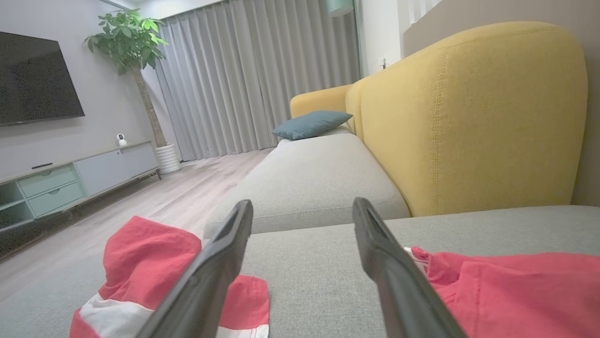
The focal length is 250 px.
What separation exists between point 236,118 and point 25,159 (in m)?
2.46

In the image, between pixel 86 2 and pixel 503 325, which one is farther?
pixel 86 2

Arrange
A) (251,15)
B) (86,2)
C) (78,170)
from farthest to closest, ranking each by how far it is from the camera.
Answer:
(251,15) > (86,2) > (78,170)

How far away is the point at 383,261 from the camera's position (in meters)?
0.07

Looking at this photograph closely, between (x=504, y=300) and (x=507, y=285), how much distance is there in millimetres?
13

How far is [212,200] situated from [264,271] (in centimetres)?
171.1

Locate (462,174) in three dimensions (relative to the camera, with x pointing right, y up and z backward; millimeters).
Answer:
(327, -11, -497)

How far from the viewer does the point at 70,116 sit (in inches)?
91.01

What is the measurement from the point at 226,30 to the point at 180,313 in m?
4.20

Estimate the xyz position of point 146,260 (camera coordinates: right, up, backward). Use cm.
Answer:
(-15.9, -9.5, -24.9)

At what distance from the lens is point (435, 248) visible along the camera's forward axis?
0.32m

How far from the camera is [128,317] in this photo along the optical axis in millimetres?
192

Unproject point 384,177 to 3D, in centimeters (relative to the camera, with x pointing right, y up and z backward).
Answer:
(24.8, -2.7, -73.4)

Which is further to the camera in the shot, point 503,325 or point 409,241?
point 409,241

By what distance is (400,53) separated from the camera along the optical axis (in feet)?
5.50

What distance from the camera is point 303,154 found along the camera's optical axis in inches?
45.29

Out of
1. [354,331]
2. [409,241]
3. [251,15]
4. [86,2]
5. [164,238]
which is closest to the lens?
[354,331]

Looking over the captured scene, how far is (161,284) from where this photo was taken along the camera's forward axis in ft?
0.73

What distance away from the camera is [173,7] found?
3.55 m

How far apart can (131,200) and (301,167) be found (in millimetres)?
2230

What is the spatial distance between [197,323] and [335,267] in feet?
0.91

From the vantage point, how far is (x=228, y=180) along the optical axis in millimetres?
2441

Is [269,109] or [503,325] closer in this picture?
[503,325]
